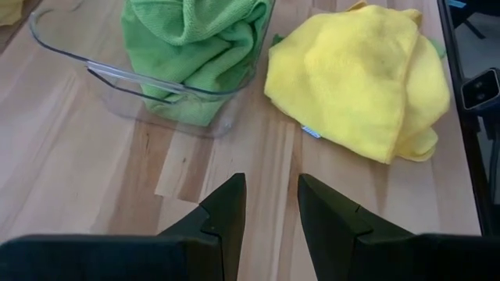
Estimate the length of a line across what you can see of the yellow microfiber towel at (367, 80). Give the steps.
Actual span: about 18.8 cm
Opposite edges: (269, 66), (448, 93)
Span in pixels = sqrt((448 - 269)^2 + (93 - 66)^2) = 181 px
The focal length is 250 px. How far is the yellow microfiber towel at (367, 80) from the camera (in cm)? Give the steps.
Depth = focal length * actual span / span in pixels = 250 * 18.8 / 181 = 26.0 cm
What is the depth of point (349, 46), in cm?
26.4
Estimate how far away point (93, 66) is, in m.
0.182
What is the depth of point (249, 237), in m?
0.242
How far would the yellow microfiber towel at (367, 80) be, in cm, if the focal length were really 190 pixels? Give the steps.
Depth = focal length * actual span / span in pixels = 190 * 18.8 / 181 = 19.7 cm
